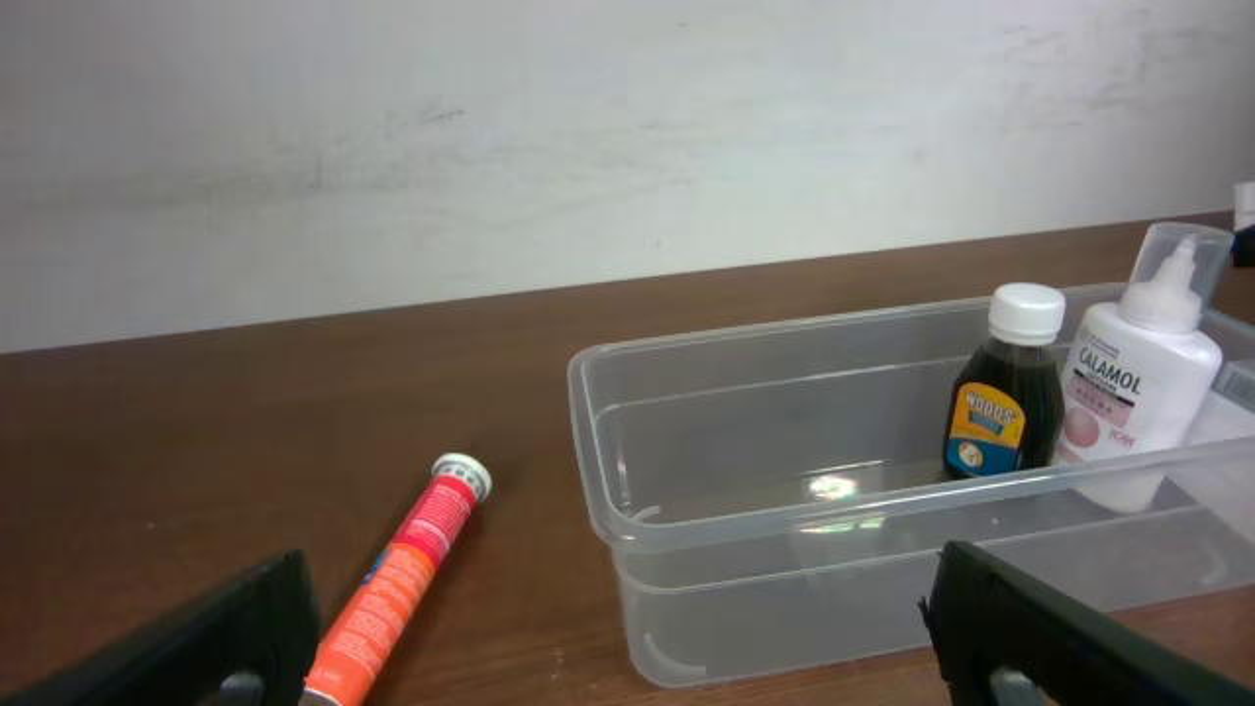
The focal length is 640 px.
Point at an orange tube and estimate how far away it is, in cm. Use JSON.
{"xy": [363, 636], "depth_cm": 26.4}
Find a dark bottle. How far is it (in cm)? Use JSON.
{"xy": [1004, 418], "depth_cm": 31.8}
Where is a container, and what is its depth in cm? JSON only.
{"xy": [804, 428], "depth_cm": 35.4}
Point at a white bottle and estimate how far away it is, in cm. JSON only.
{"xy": [1144, 359], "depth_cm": 29.8}
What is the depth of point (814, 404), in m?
0.35
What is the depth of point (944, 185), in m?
0.66
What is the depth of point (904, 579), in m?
0.24
